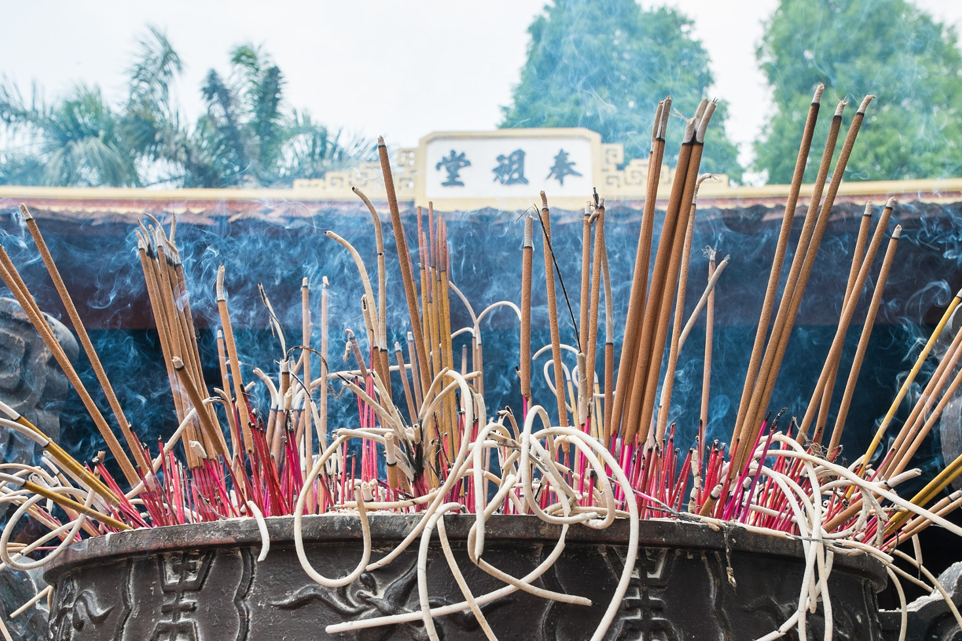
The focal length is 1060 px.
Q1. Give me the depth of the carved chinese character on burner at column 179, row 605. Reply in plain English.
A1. Along the camera's viewing axis, the carved chinese character on burner at column 179, row 605 is 90.9 cm out.

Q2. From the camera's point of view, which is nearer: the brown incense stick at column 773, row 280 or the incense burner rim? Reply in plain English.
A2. Between the brown incense stick at column 773, row 280 and the incense burner rim, the one closer to the camera is the incense burner rim.

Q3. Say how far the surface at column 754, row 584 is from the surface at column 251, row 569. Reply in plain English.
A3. The direct distance between the surface at column 754, row 584 and the surface at column 251, row 569 works out to 43.0 cm.

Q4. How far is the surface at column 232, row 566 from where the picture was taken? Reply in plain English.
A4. The camera is separated from the surface at column 232, row 566 by 90.5 cm.

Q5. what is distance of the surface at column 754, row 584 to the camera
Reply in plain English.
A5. Looking through the camera, the surface at column 754, row 584 is about 91.8 cm away.

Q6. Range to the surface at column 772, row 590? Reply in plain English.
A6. The surface at column 772, row 590 is at a depth of 92.6 cm.

